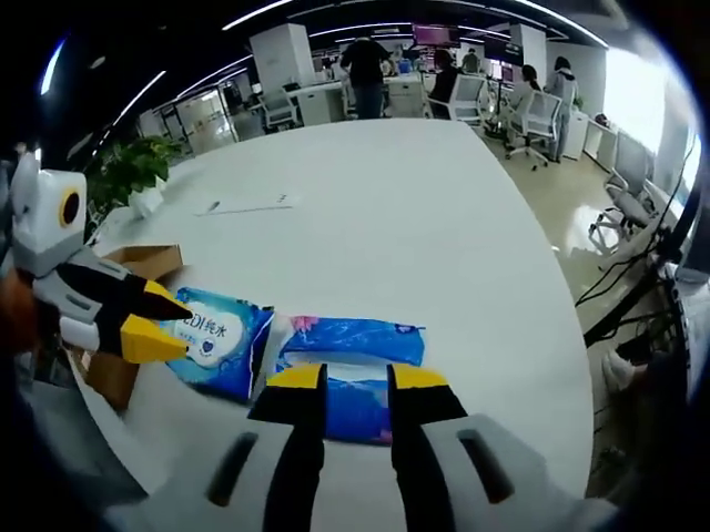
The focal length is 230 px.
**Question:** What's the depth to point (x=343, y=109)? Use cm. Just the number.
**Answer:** 279.5

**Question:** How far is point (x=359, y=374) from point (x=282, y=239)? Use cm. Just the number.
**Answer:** 26.2

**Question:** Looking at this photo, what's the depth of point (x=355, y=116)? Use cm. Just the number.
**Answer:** 264.3

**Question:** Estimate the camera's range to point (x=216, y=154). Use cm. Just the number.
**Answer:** 90.1

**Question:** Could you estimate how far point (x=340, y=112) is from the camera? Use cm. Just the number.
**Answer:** 277.2

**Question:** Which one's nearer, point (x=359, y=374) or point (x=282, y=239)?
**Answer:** point (x=359, y=374)

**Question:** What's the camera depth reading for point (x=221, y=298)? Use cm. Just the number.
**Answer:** 25.0

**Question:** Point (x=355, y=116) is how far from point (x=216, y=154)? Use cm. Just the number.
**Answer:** 232.1

